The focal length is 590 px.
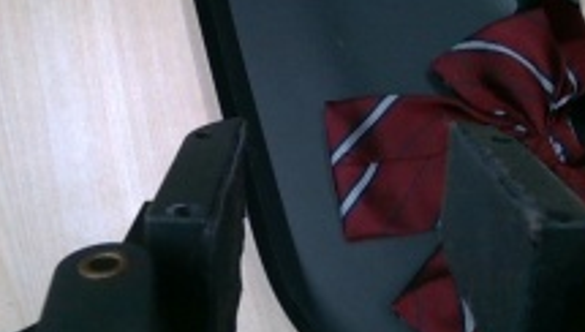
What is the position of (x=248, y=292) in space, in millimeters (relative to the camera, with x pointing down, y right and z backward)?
(56, -19, -267)

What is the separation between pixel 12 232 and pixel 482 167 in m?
0.259

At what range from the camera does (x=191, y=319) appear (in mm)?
75

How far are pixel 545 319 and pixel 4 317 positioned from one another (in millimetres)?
267

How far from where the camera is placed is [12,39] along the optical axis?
0.307m

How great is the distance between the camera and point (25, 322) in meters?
0.275

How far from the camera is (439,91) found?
270 mm

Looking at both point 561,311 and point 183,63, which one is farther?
point 183,63

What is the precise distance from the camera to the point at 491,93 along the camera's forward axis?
0.248m

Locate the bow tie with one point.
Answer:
[512,104]

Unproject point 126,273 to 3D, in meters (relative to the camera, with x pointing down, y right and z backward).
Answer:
(0.012, -0.019, -0.067)

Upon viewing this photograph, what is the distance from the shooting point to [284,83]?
11.06 inches

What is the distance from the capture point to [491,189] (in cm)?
8.2

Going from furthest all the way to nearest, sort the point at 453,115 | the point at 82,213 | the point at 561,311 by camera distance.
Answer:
1. the point at 82,213
2. the point at 453,115
3. the point at 561,311

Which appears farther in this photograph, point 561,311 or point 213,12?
point 213,12

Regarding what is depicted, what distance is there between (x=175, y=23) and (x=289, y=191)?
107mm

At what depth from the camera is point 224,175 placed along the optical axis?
8.3 centimetres

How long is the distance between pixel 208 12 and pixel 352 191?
0.369 feet
